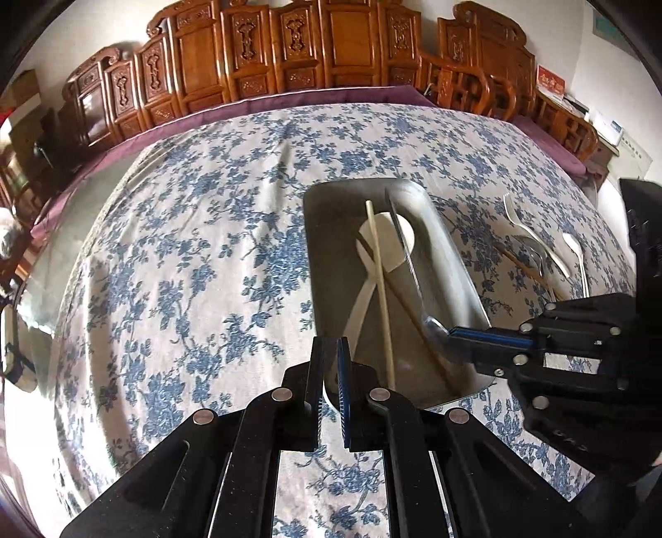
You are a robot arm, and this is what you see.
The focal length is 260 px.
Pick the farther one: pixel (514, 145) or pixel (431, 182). Pixel (514, 145)
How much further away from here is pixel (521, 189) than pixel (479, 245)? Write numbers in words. Seven centimetres
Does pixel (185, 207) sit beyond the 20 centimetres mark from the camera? Yes
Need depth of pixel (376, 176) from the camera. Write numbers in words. Thirty-three centimetres
